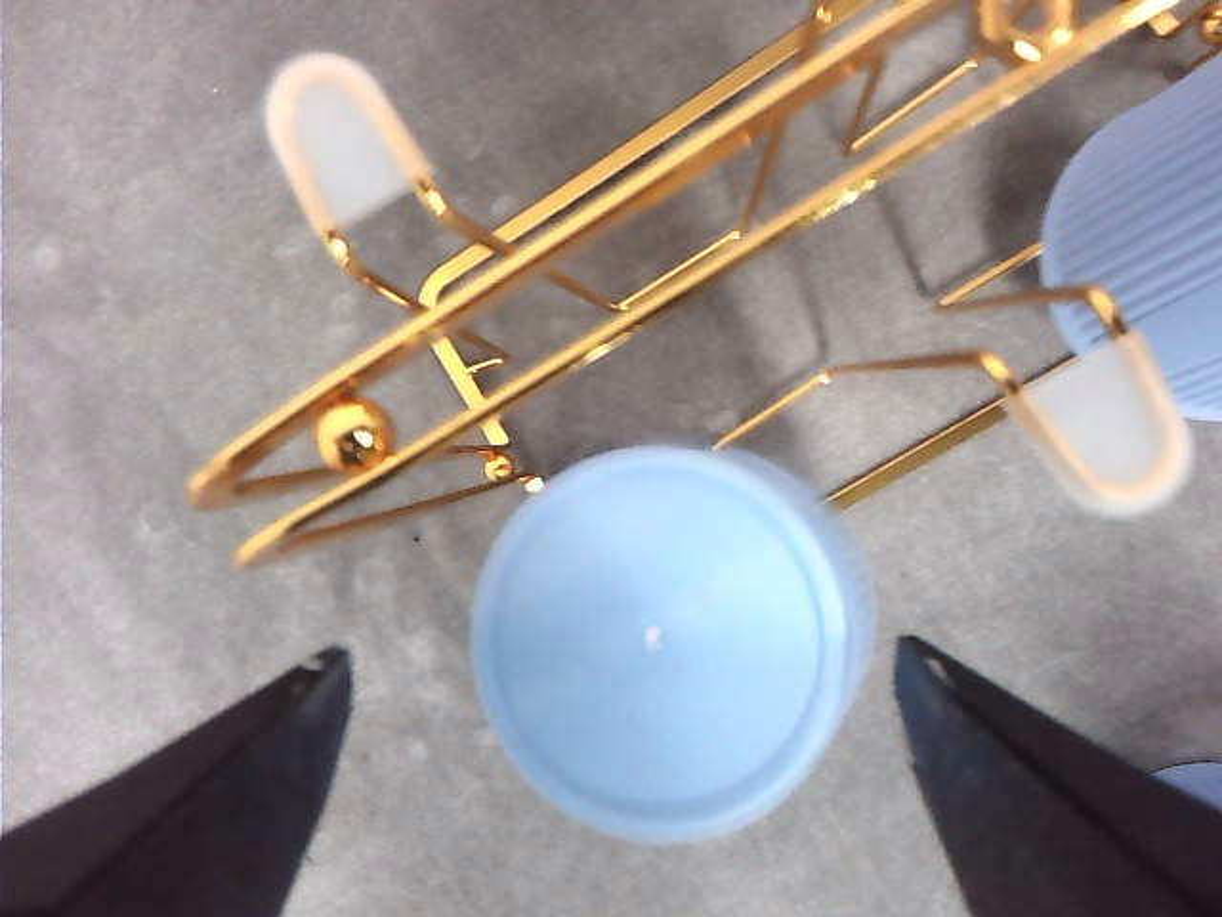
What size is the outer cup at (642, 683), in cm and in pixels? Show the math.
True span ≈ 6.2 cm
Endpoints: (575, 818), (755, 457)
Span in pixels = √((755 - 575)² + (818 - 457)²) = 403 px
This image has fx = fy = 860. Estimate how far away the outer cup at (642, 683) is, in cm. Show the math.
Depth = focal length · true span / span in pixels = 860 · 6.2 / 403 = 13.2 cm
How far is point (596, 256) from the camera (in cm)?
27.7
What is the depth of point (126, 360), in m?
0.295
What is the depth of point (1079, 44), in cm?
20.7
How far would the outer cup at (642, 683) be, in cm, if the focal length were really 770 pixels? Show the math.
Depth = focal length · true span / span in pixels = 770 · 6.2 / 403 = 11.8 cm
